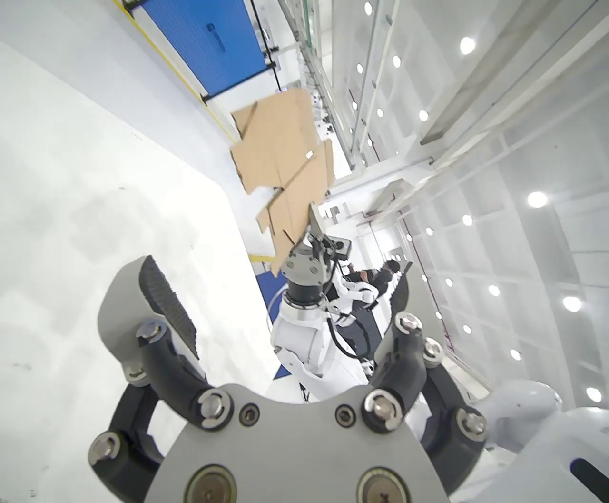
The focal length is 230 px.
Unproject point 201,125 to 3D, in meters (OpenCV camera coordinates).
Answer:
(-1.191, -1.656, 2.795)

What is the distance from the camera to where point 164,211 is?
409 millimetres

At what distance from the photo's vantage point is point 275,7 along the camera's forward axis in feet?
12.770

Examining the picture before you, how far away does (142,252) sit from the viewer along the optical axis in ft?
1.066

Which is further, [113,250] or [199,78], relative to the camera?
[199,78]

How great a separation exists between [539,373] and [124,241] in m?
6.839

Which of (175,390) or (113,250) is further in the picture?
(113,250)

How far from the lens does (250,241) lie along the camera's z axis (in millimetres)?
3035

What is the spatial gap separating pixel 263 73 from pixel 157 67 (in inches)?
59.96

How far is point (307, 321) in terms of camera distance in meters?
0.355

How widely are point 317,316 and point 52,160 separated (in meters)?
0.387

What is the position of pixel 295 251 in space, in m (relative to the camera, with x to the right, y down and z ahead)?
(-0.002, -0.009, 0.336)

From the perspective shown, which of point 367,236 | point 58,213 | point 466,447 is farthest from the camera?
point 367,236

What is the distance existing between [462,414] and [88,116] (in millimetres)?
492

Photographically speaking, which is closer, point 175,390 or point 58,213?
point 175,390

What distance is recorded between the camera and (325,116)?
665.8 cm

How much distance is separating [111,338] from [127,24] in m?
3.102

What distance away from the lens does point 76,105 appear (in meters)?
0.284

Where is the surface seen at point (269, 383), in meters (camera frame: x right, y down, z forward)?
(-0.067, 0.311, 0.556)

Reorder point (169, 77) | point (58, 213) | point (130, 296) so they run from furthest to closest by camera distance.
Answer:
1. point (169, 77)
2. point (58, 213)
3. point (130, 296)

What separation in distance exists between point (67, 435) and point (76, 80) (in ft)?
5.906

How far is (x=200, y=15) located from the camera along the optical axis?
220.2 cm

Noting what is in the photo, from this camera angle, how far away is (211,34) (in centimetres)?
242.2
